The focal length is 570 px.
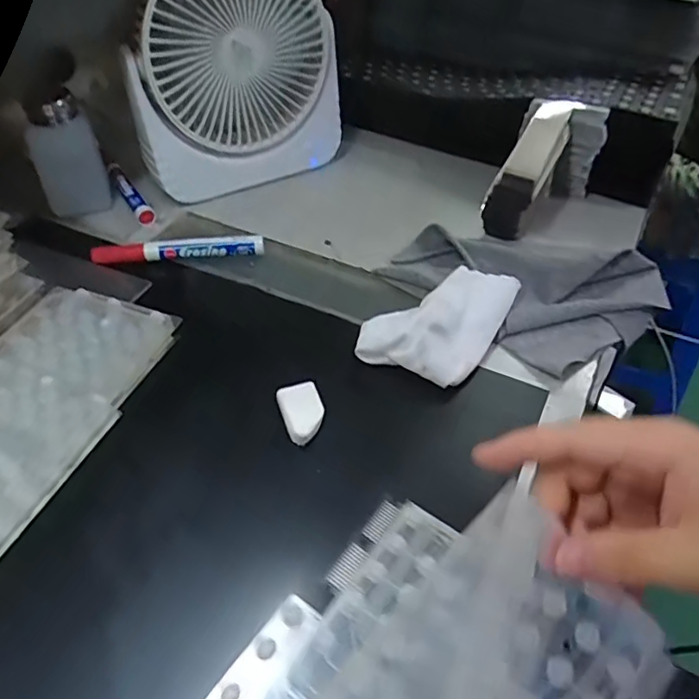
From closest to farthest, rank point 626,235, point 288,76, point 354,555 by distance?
point 354,555 → point 288,76 → point 626,235

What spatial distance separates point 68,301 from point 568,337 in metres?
0.375

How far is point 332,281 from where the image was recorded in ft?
1.557

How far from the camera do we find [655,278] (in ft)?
1.580

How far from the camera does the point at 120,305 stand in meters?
0.429

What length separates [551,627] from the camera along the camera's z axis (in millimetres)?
244

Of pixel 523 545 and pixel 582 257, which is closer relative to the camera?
pixel 523 545

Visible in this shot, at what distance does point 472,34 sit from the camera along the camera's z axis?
71.6 cm

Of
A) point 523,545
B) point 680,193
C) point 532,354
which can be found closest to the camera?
point 523,545

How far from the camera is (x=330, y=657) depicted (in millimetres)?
267

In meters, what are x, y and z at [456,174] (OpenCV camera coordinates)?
(0.115, -0.187, 0.612)

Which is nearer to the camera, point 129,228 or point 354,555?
point 354,555

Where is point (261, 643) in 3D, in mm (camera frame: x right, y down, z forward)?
(-42, 139, 271)

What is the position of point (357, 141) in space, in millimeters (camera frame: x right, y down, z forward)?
(9, -239, 660)

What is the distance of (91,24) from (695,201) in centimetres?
107.0

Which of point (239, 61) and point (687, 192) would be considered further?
point (687, 192)

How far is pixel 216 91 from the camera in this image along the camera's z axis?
50.6 centimetres

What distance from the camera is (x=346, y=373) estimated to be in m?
0.394

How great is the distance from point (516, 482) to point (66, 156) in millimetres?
473

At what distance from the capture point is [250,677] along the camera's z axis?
26.2cm

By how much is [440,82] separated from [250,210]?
0.858 ft

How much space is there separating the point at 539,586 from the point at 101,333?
326 millimetres

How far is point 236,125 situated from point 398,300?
0.234 metres
